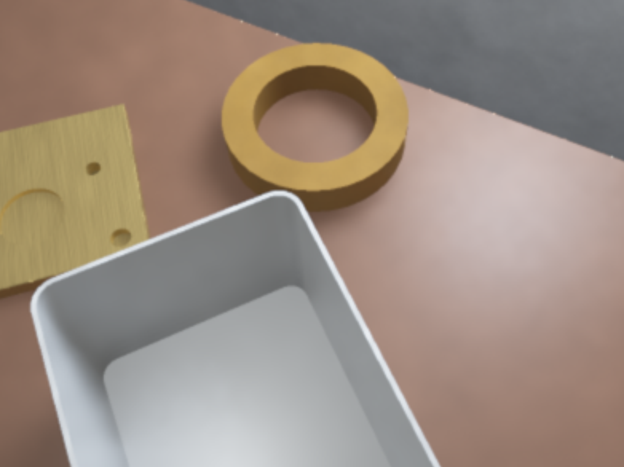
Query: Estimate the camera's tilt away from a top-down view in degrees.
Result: 29 deg
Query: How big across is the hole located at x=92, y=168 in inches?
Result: 0.4 inches
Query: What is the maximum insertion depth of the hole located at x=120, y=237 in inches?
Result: 0.2 inches
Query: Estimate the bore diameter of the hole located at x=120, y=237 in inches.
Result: 0.5 inches
